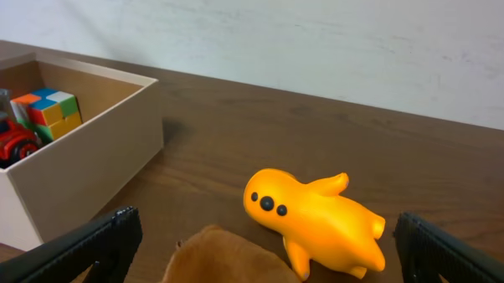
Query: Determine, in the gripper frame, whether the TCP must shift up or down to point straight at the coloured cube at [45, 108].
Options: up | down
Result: down
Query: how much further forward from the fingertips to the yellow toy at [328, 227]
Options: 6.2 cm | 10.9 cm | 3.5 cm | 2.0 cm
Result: 10.9 cm
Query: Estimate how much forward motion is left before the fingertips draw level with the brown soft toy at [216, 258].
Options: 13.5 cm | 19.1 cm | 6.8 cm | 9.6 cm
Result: 6.8 cm
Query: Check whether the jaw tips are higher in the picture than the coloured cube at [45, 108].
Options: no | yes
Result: no
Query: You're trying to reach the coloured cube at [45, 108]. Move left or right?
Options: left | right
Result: left
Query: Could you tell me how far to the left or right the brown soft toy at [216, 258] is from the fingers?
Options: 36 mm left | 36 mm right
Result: 36 mm left
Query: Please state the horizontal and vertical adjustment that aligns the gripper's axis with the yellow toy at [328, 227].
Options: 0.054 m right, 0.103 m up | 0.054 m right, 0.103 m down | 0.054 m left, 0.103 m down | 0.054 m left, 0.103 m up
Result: 0.054 m right, 0.103 m down
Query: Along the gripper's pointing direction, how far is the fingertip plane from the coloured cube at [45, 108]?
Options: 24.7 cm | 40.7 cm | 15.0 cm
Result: 24.7 cm
